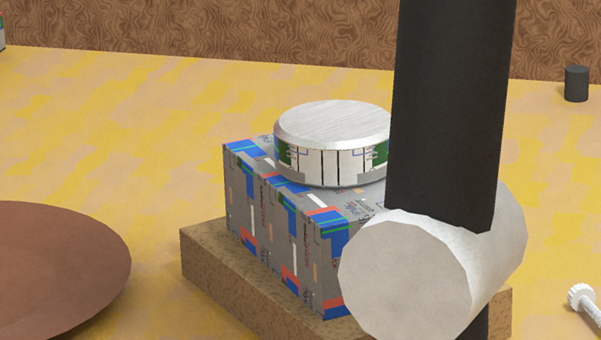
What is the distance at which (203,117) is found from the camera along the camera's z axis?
157.7 cm

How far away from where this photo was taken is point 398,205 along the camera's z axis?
0.948 metres

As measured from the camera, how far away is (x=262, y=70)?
1686 millimetres

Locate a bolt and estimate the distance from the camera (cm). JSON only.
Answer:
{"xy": [585, 301], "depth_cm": 120.3}

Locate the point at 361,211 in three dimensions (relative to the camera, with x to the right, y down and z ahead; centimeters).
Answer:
(4.0, 2.7, 112.3)

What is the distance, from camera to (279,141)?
116.2 cm

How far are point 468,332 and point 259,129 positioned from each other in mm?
601

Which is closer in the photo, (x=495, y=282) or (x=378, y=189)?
(x=495, y=282)

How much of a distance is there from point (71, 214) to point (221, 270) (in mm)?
184

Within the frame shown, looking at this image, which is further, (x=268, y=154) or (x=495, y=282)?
(x=268, y=154)

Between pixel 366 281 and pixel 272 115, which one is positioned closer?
pixel 366 281

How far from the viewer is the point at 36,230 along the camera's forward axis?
1340 millimetres

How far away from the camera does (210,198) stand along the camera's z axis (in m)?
1.411

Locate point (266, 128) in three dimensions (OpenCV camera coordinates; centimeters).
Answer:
(-3.0, -3.7, 154.7)

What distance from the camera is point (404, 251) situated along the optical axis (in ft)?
3.077

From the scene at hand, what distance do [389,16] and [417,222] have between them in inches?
44.19

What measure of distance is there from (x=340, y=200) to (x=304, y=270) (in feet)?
0.171

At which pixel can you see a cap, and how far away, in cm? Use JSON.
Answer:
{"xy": [576, 83], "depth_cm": 157.6}

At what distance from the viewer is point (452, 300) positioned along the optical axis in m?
0.935
